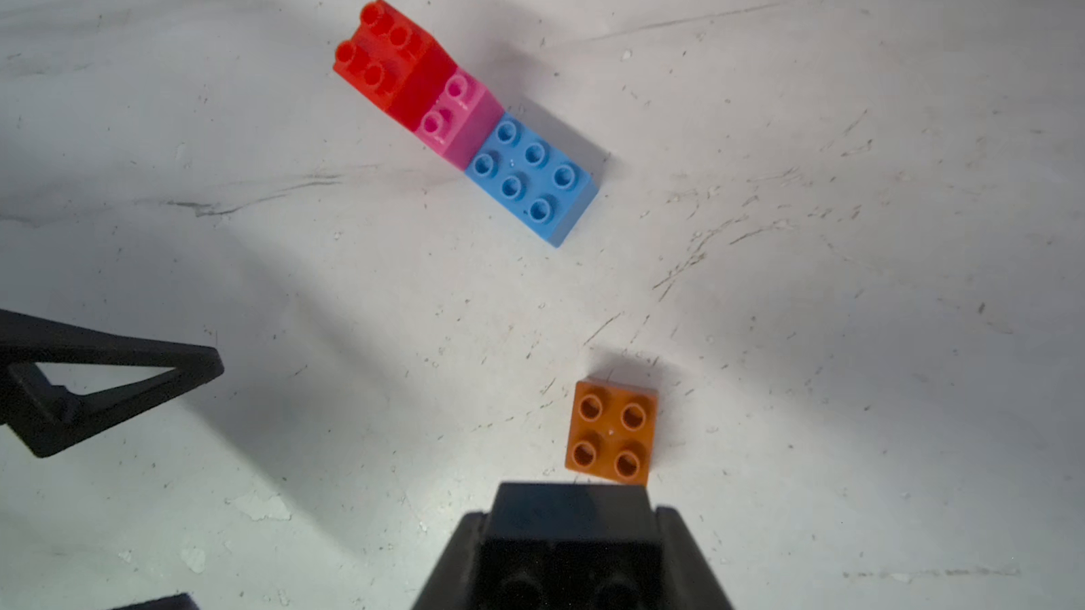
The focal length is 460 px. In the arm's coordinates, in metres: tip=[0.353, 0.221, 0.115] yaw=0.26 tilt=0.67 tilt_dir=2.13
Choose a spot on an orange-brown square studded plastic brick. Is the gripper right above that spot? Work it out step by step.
Orange-brown square studded plastic brick: at (611, 428)
Where the gripper would land: (568, 537)
Gap right in the image ≈ -0.002 m
Gap up in the image ≈ 0.010 m
Image right, in the arm's axes = (cos(yaw), sin(yaw)) = (cos(0.26), sin(0.26)) = (0.966, 0.257)
Image up, in the arm's axes = (-sin(yaw), cos(yaw)) = (-0.257, 0.966)
Move = gap right × image right + gap up × image up = -0.002 × (0.966, 0.257) + 0.010 × (-0.257, 0.966) = (-0.005, 0.009) m
New position = tip + move = (0.353, 0.221) + (-0.005, 0.009) = (0.348, 0.230) m
Length of the move = √((-0.005)² + 0.009²) = 0.010 m
Lined up (within 0.02 m)? 0.010 < 0.02, so yes
